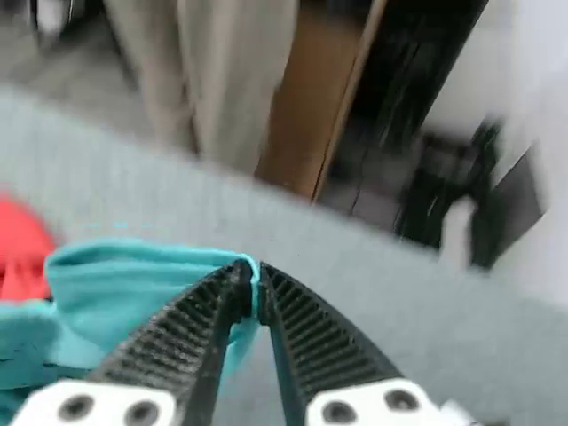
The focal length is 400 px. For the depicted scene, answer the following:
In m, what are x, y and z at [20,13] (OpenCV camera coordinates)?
(-1.173, -0.883, 1.823)

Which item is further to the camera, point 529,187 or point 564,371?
point 529,187

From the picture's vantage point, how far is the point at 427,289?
45.4cm

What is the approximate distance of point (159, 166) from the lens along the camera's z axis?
1.787 feet

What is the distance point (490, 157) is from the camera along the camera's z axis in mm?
1279

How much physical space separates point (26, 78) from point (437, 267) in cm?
174.0

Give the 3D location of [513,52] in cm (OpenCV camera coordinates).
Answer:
(65.3, -43.1, 112.3)

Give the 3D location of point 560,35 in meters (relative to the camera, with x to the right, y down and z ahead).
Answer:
(0.718, -0.438, 1.020)

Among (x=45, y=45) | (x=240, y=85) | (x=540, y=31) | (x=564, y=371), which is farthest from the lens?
(x=45, y=45)

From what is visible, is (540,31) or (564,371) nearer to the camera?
(564,371)

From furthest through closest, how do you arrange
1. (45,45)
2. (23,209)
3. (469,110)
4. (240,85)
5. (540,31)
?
1. (45,45)
2. (469,110)
3. (540,31)
4. (240,85)
5. (23,209)

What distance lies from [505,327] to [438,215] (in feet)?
2.98

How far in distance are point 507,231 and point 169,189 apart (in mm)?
1005

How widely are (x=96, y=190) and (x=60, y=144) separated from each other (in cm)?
10.7

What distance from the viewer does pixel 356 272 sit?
46.0 centimetres

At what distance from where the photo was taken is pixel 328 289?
0.44 m

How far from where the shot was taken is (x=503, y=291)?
46.1 cm

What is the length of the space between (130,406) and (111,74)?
181.6 centimetres

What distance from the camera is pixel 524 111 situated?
1.15 m

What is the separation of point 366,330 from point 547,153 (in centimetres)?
86.7

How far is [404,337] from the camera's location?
416mm

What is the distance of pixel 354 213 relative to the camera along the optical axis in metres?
1.31
